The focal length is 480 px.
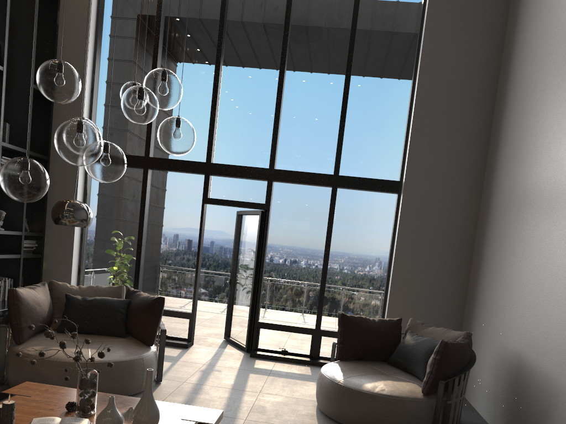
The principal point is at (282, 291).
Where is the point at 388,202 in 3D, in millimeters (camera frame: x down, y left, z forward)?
(-1157, -1393, 6369)

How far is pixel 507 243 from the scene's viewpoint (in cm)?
488

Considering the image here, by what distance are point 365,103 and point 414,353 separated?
3450 millimetres

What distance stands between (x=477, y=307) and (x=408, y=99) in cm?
281

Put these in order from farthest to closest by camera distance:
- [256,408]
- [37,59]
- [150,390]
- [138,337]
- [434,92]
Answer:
[37,59] → [434,92] → [138,337] → [256,408] → [150,390]

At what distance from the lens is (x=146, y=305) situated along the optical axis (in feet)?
16.0

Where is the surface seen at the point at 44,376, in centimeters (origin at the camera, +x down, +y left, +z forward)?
(72, 200, 406)

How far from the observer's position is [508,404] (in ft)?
14.4

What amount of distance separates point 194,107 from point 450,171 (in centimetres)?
347

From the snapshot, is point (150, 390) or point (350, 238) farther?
point (350, 238)

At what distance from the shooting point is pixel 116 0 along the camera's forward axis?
21.4 feet

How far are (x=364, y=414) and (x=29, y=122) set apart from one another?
17.5ft

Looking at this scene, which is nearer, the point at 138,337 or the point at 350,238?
the point at 138,337

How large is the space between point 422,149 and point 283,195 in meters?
1.86

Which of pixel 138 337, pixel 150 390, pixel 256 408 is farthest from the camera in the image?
pixel 138 337

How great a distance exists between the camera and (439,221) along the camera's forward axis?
606 centimetres

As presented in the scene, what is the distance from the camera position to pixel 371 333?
5.11 meters

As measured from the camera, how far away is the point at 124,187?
22.1 feet

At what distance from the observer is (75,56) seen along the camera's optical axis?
251 inches

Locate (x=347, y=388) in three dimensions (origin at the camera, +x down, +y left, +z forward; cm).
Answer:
(86, -57, 425)

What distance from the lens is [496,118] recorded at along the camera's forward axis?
5.76 metres

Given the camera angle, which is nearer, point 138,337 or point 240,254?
point 138,337

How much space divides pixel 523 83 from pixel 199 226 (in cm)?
419
